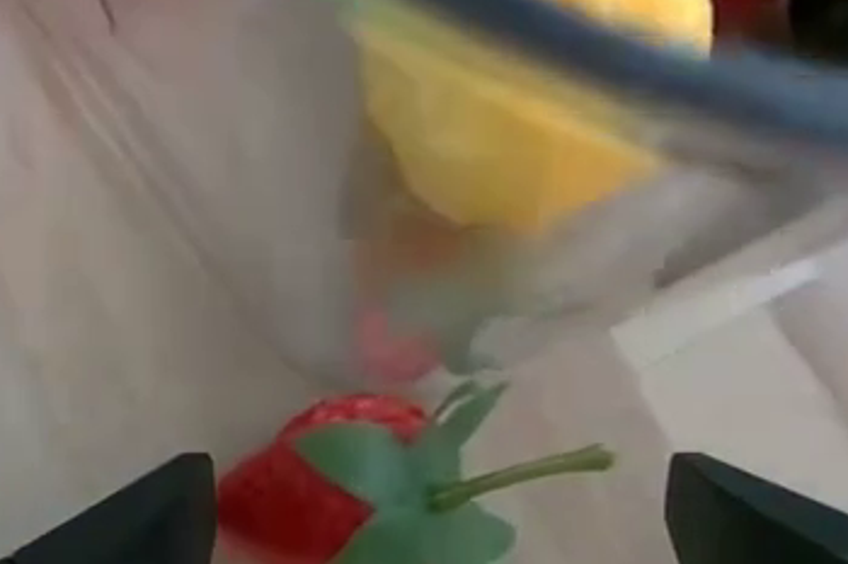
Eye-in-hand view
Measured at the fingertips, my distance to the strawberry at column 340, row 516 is 2.2 centimetres.
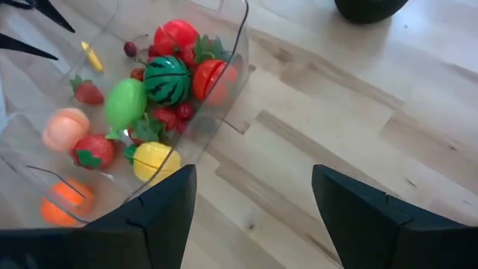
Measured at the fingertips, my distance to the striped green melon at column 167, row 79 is 21.4 centimetres.
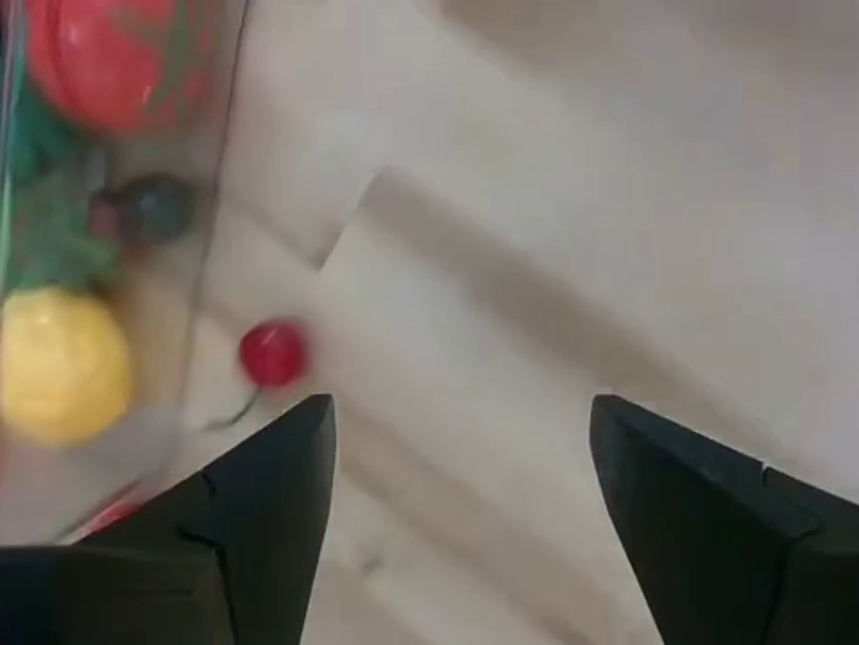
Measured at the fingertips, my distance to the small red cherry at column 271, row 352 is 10.4 centimetres.
